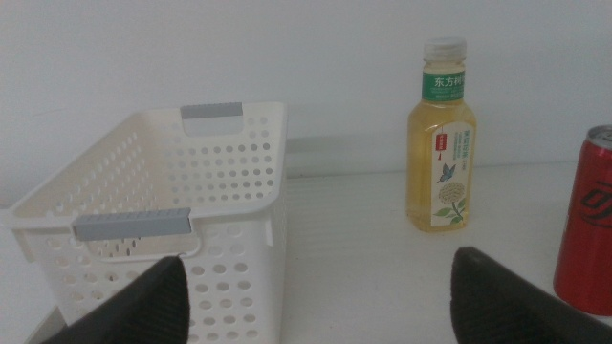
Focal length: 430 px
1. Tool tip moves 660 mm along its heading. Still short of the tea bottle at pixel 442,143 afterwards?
No
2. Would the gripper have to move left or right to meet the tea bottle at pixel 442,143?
right
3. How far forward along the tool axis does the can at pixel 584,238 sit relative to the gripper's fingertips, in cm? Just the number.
19.9
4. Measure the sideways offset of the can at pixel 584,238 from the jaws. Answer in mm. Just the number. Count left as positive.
-217
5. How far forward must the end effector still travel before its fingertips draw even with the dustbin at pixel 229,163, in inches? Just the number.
15.5
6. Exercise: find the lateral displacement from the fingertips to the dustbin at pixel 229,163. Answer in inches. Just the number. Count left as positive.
3.8
